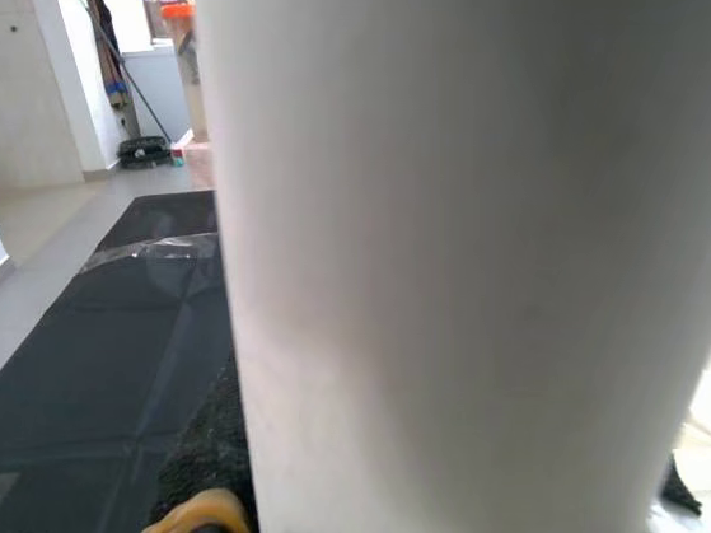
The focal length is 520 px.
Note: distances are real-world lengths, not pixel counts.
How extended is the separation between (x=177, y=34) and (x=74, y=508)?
106.3 cm

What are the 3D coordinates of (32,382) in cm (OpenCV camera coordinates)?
(-27.3, 9.8, 42.5)

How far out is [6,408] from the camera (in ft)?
1.30

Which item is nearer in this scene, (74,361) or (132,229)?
(74,361)

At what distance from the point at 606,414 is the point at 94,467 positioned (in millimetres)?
374

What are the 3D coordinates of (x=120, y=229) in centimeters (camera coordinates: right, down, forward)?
(-33.3, -5.2, 72.0)

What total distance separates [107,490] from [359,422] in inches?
13.42

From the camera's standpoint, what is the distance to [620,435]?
0.05 meters

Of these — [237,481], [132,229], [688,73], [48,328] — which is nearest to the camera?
[688,73]

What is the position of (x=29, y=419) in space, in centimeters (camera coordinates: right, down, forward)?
(-25.0, 11.7, 38.6)

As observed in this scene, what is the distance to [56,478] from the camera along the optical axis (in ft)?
1.10

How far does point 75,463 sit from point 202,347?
0.14 metres

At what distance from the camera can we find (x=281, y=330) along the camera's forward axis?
0.179 feet

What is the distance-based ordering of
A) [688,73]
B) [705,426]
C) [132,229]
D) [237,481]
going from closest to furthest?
[688,73] < [237,481] < [705,426] < [132,229]

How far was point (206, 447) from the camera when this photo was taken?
70 millimetres

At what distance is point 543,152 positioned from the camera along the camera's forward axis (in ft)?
0.14

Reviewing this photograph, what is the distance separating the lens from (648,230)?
44 millimetres

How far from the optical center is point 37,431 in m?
0.37

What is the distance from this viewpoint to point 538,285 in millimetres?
46

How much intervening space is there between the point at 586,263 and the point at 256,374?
3.8 centimetres

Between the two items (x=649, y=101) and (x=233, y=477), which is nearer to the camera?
(x=649, y=101)

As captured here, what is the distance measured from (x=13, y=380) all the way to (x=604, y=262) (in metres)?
0.50

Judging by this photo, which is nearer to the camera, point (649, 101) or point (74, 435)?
point (649, 101)
